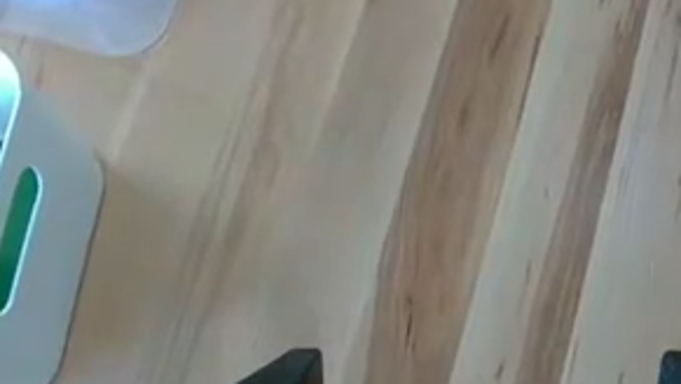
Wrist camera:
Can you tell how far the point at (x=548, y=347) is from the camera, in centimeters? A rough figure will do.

31 centimeters.

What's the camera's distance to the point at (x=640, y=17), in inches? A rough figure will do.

14 inches.

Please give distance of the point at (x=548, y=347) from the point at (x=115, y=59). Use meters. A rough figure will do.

0.25 meters.

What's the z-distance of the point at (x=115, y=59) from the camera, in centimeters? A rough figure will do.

40 centimeters.

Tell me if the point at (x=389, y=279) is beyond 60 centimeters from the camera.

No.

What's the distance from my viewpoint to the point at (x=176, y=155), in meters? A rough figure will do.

0.37 meters.

